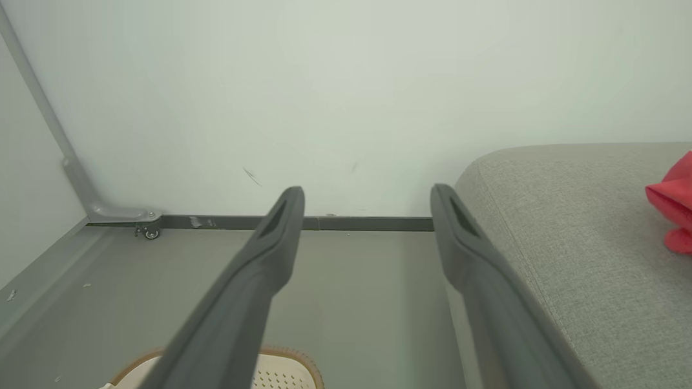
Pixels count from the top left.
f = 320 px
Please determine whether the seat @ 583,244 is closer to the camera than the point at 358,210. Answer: Yes
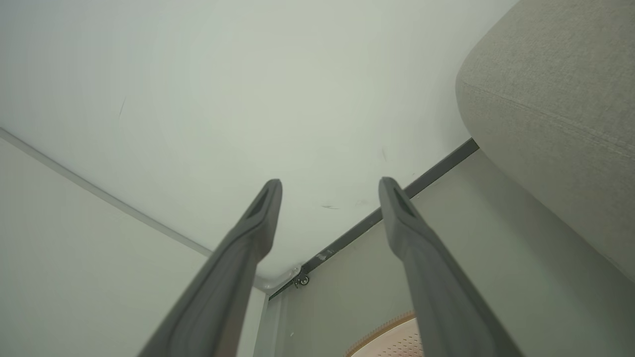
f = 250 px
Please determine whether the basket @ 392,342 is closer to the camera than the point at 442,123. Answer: Yes
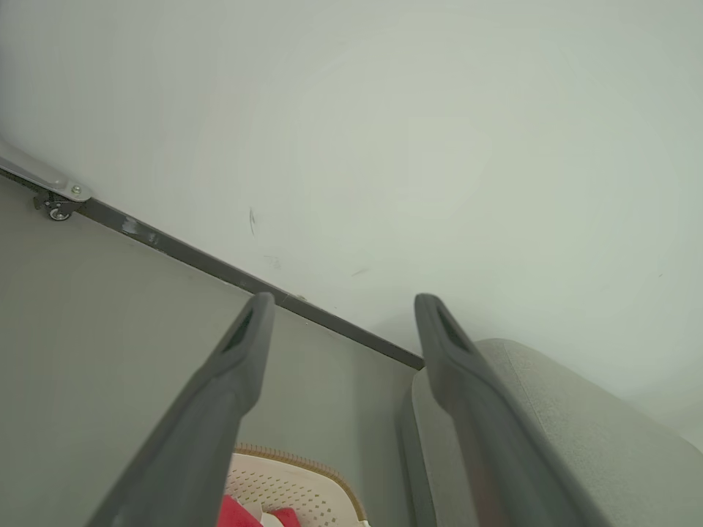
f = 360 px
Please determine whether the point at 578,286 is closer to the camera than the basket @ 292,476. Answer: No
